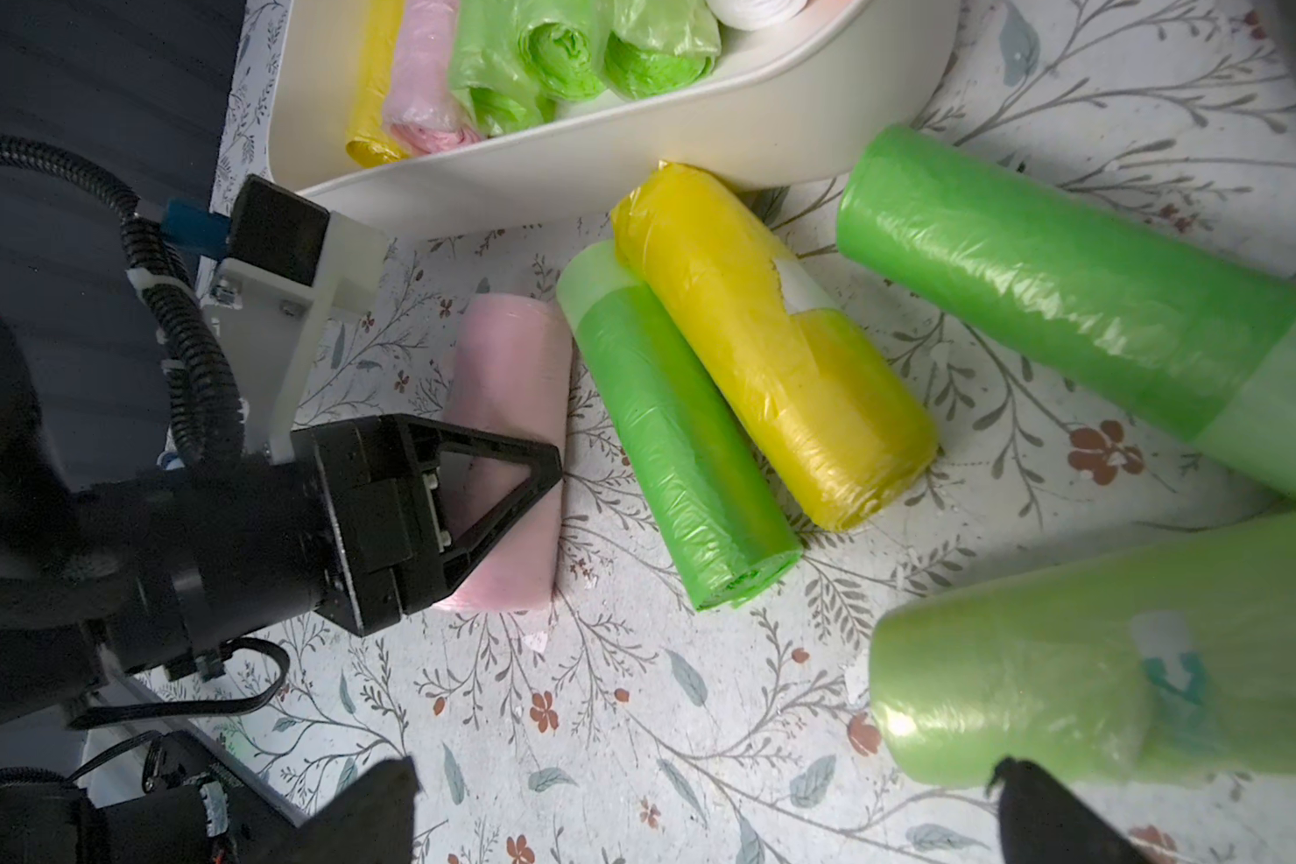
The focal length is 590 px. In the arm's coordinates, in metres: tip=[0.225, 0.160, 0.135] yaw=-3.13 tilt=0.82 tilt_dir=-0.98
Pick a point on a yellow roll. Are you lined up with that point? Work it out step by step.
Yellow roll: at (845, 435)
Going straight down, the gripper lands at: (863, 707)
Error right in the picture ≈ -0.001 m
Error up in the picture ≈ 0.073 m
Picture right, in the arm's axes = (cos(yaw), sin(yaw)) = (cos(-3.13), sin(-3.13)) = (-1.000, -0.012)
Picture up, in the arm's axes = (-sin(yaw), cos(yaw)) = (0.012, -1.000)
Move = error right · picture right + error up · picture up = -0.001 · (-1.000, -0.012) + 0.073 · (0.012, -1.000) = (0.002, -0.073) m
Goal = tip + move = (0.225, 0.160) + (0.002, -0.073) = (0.227, 0.087) m
Length of the move = √(0.002² + (-0.073)²) = 0.073 m
Lined up (within 0.02 m)? 0.073 ≥ 0.02, so no
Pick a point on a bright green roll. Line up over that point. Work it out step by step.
Bright green roll: at (1289, 384)
Going straight down, the gripper lands at: (863, 707)
Error right in the picture ≈ 0.100 m
Error up in the picture ≈ 0.074 m
Picture right, in the arm's axes = (cos(yaw), sin(yaw)) = (cos(-3.13), sin(-3.13)) = (-1.000, -0.012)
Picture up, in the arm's axes = (-sin(yaw), cos(yaw)) = (0.012, -1.000)
Move = error right · picture right + error up · picture up = 0.100 · (-1.000, -0.012) + 0.074 · (0.012, -1.000) = (-0.099, -0.075) m
Goal = tip + move = (0.225, 0.160) + (-0.099, -0.075) = (0.126, 0.085) m
Length of the move = √((-0.099)² + (-0.075)²) = 0.124 m
Already lined up (within 0.02 m)? 0.124 ≥ 0.02, so no
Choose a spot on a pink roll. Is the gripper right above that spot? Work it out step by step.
Pink roll: at (512, 358)
Going straight down, the gripper lands at: (863, 707)
Error right in the picture ≈ -0.155 m
Error up in the picture ≈ 0.125 m
Picture right, in the arm's axes = (cos(yaw), sin(yaw)) = (cos(-3.13), sin(-3.13)) = (-1.000, -0.012)
Picture up, in the arm's axes = (-sin(yaw), cos(yaw)) = (0.012, -1.000)
Move = error right · picture right + error up · picture up = -0.155 · (-1.000, -0.012) + 0.125 · (0.012, -1.000) = (0.157, -0.123) m
Goal = tip + move = (0.225, 0.160) + (0.157, -0.123) = (0.382, 0.037) m
Length of the move = √(0.157² + (-0.123)²) = 0.199 m
Lined up (within 0.02 m)? 0.199 ≥ 0.02, so no
